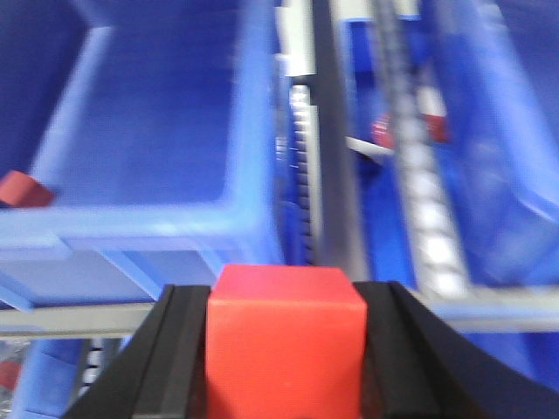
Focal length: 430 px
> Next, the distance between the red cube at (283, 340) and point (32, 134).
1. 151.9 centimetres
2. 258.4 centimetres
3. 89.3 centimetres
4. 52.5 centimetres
4
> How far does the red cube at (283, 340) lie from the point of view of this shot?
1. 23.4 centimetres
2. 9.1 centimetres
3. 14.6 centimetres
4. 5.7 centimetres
2
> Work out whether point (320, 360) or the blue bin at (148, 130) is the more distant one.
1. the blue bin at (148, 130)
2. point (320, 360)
1
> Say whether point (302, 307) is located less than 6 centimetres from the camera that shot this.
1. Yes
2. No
2
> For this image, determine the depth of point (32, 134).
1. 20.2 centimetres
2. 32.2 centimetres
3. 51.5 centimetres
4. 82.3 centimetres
3
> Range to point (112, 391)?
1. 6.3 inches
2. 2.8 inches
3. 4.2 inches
2
